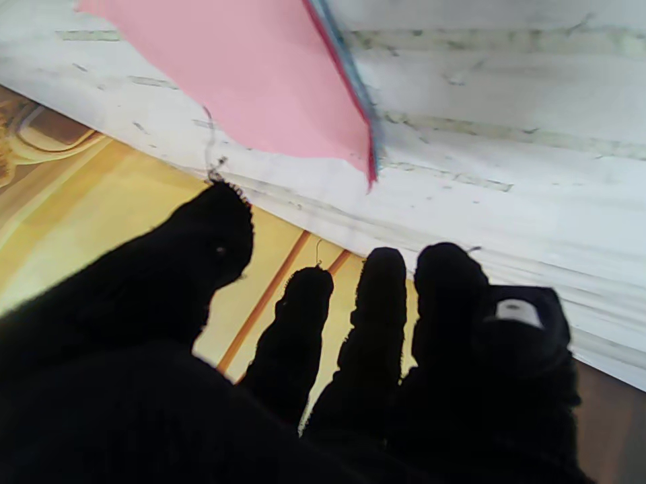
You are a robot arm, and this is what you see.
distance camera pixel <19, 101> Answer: 54.8 centimeters.
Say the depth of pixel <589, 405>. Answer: 45.6 centimeters.
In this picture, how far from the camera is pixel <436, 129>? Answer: 17.5 centimeters.
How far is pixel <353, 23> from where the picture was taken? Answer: 14.1 centimeters.
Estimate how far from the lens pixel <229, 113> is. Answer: 26.2 centimeters.
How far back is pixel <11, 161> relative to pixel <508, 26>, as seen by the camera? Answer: 39.2 centimeters.
